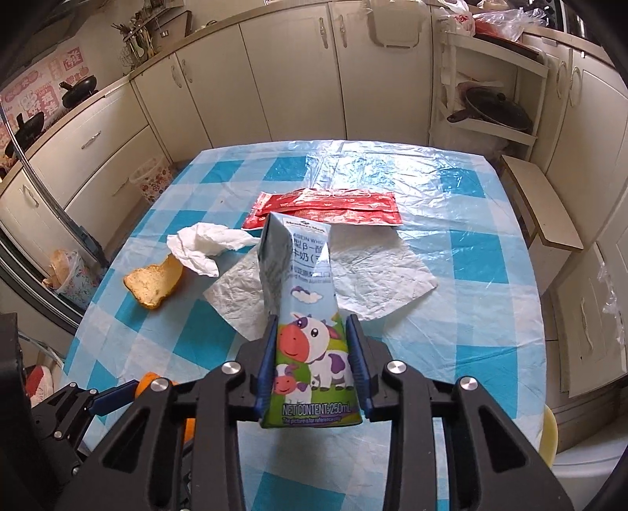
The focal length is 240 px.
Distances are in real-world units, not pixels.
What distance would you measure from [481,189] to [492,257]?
101 millimetres

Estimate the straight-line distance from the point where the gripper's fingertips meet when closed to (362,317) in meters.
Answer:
0.045

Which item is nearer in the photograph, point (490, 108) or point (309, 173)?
point (309, 173)

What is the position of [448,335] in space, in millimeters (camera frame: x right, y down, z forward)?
(94, 51, 146)

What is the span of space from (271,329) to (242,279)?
8.8 cm

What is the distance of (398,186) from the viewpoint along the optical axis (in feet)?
0.796

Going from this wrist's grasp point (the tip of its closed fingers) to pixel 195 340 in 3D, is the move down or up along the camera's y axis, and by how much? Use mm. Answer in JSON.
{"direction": "down", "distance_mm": 27}

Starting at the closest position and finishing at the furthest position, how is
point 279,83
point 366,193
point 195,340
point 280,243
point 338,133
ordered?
point 280,243 < point 195,340 < point 366,193 < point 279,83 < point 338,133

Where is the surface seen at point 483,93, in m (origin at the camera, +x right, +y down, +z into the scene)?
(0.587, -0.588, 0.523)

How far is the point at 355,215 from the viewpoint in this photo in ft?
0.684

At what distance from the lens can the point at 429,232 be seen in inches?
7.90

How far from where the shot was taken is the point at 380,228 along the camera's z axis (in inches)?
7.98

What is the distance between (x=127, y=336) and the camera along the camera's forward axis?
18.2cm

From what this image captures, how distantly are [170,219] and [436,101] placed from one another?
3.058 feet

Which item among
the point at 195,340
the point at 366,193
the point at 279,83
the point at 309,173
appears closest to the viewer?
the point at 195,340

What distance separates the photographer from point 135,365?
16.3cm

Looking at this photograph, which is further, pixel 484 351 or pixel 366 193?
pixel 366 193

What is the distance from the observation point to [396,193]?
0.776 feet

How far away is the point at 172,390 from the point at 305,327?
61 millimetres

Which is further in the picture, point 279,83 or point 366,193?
point 279,83

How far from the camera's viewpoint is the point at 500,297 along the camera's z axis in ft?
0.493

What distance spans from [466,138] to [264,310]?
33.28 inches

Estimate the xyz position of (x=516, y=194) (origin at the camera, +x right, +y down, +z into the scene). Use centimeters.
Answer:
(58.0, -19.6, 49.2)

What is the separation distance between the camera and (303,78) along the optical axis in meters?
0.751

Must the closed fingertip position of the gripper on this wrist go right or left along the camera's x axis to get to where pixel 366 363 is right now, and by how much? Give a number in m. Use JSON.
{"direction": "right", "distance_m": 0.017}

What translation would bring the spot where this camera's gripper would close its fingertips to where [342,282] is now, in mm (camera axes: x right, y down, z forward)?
(20, -22, 56)

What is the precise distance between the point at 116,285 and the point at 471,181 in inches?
17.74
